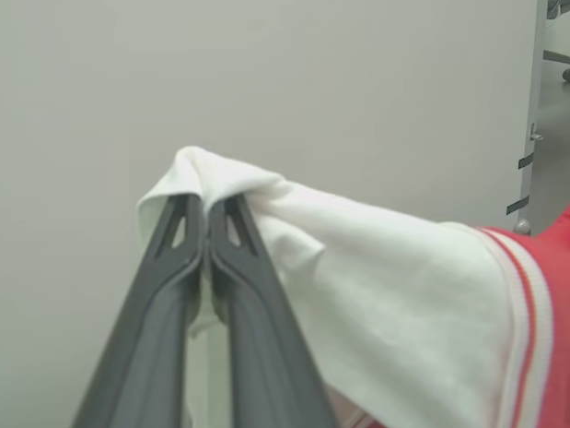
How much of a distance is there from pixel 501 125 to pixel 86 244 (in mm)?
662

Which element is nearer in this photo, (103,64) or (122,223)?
(103,64)

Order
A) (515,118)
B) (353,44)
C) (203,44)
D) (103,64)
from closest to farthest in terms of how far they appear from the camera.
(103,64), (203,44), (353,44), (515,118)

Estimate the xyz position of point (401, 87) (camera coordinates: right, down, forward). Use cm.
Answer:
(16.0, -17.7, 65.3)

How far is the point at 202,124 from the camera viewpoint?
0.53 metres

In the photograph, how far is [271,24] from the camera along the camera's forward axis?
1.703ft

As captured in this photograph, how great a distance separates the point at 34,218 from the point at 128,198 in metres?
0.11

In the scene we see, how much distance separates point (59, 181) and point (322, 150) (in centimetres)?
34.9

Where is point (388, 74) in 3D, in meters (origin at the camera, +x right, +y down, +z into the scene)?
(0.138, -0.191, 0.632)

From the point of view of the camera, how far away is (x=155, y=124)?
500mm

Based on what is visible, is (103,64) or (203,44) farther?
(203,44)

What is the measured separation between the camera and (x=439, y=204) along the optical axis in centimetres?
79.3

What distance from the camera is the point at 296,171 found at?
24.61 inches

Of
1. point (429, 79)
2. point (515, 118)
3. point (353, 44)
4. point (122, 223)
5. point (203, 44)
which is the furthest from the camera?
point (515, 118)

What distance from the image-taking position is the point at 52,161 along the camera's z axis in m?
0.46

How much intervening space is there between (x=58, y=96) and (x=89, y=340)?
333mm

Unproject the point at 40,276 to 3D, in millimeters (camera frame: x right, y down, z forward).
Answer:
(-296, 79, 512)

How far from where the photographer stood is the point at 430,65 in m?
0.66

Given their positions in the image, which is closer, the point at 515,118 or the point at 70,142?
the point at 70,142

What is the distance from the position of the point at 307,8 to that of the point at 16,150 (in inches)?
14.85

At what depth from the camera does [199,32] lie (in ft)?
1.57

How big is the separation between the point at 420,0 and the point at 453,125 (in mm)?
205

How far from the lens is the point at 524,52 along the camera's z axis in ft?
2.42
